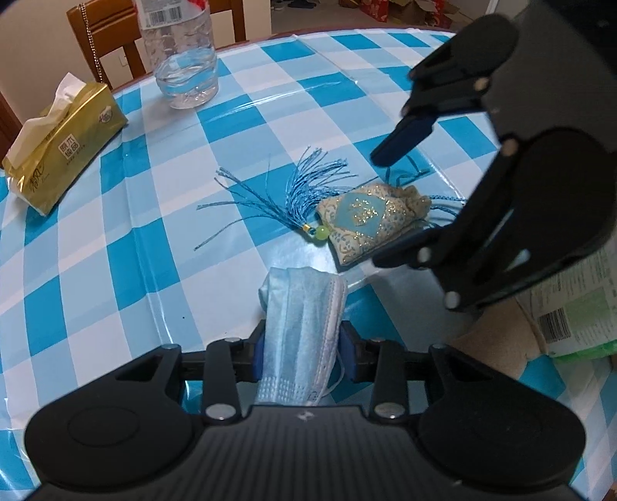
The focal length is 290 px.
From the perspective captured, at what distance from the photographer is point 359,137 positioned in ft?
0.788

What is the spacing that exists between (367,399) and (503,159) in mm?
146

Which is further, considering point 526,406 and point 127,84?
point 127,84

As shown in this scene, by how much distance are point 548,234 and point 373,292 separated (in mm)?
124

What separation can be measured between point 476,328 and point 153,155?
295 mm

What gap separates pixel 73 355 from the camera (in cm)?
15.3

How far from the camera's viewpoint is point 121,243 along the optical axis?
7.50 inches

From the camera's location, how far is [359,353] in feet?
0.339

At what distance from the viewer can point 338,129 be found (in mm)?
243

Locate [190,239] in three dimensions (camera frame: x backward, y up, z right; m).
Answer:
(-0.194, 0.014, -0.082)

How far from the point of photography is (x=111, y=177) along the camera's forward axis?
21.6 cm

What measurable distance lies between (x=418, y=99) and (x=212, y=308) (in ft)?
0.594

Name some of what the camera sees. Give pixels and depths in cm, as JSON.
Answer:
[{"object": "folded blue face mask", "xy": [304, 320], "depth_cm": 13.6}]

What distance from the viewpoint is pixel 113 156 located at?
22.7 cm

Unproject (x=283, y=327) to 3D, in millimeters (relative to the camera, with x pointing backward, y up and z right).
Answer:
(-130, -32, -10)

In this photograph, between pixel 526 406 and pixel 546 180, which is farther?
pixel 546 180

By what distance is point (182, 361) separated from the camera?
90 mm

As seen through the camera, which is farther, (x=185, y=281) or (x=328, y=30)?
(x=328, y=30)
